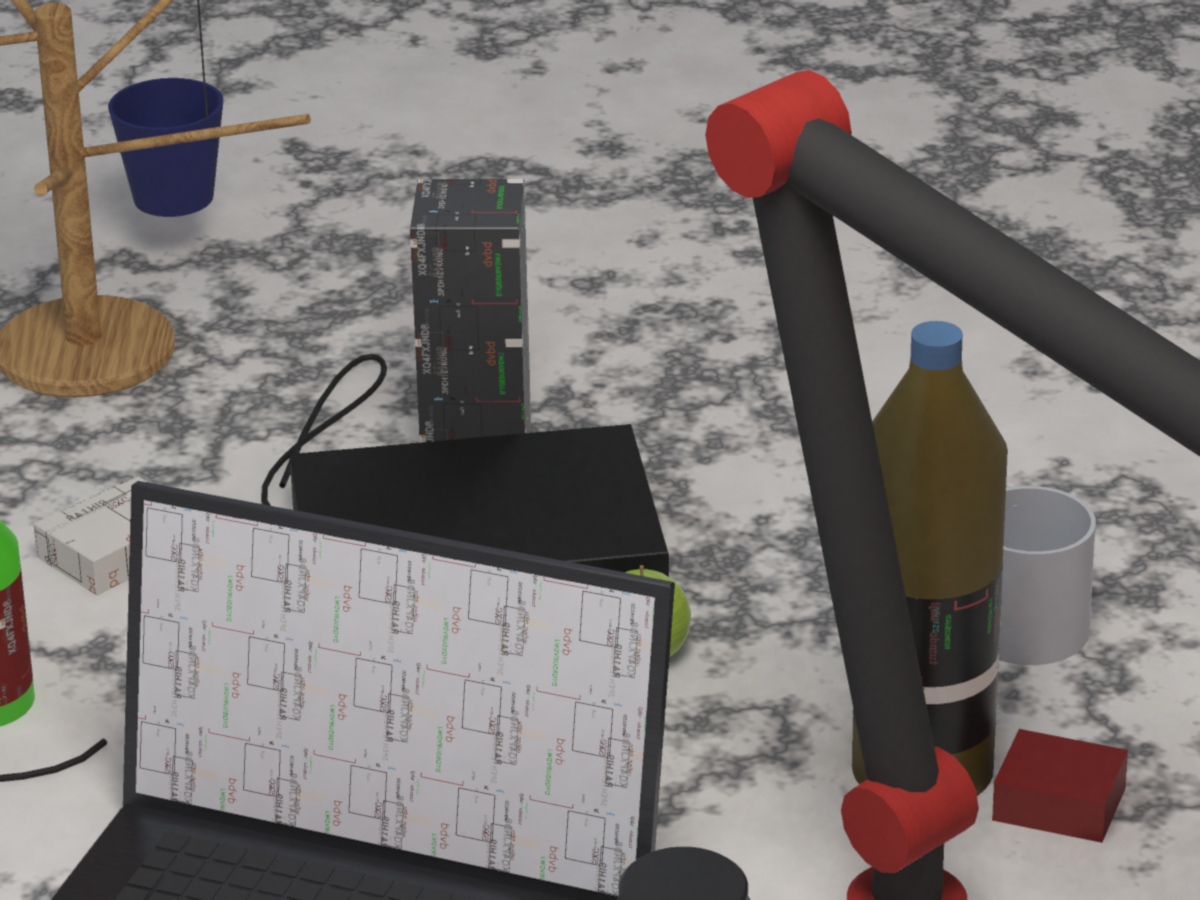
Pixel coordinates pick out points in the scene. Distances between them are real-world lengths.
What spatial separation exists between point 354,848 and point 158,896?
0.12m

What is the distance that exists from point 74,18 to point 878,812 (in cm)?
142.5

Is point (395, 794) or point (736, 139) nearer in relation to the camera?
point (736, 139)

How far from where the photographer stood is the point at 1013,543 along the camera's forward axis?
2636 mm

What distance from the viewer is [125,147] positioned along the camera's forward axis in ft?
9.32

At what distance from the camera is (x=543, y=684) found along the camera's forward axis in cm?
233.8

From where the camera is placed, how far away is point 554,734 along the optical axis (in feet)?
7.69

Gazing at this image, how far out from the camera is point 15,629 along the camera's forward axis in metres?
2.53

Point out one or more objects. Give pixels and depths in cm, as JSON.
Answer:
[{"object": "box", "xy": [470, 308], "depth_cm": 272.4}, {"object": "cup", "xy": [174, 166], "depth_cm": 299.4}]

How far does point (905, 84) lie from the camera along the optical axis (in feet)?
10.84

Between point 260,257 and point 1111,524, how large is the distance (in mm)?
721

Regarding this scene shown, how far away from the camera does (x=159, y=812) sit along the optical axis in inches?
96.58

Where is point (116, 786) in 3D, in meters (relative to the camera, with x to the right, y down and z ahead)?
(-0.300, 0.209, 2.497)

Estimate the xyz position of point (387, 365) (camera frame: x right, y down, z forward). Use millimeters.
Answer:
(-155, -61, 2930)

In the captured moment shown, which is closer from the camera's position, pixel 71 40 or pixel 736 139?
pixel 736 139

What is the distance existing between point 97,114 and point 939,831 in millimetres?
1261

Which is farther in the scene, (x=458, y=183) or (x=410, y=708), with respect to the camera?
(x=458, y=183)

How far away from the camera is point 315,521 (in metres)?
2.36
